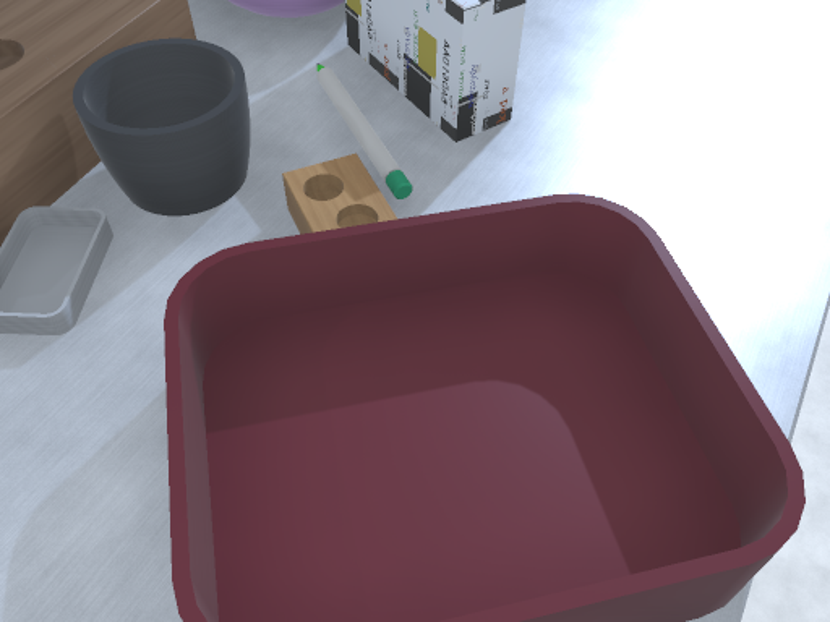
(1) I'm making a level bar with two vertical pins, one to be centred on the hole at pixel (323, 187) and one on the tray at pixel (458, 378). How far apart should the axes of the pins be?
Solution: 14cm
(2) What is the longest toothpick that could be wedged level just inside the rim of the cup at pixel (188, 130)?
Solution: 7cm
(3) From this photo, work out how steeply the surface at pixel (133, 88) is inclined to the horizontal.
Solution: 85 degrees
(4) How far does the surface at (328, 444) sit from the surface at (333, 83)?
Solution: 23cm
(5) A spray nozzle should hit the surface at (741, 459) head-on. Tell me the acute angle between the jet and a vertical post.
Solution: 90 degrees
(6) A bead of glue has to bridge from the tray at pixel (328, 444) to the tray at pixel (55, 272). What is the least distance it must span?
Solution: 6cm
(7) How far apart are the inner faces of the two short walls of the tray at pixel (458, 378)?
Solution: 18cm
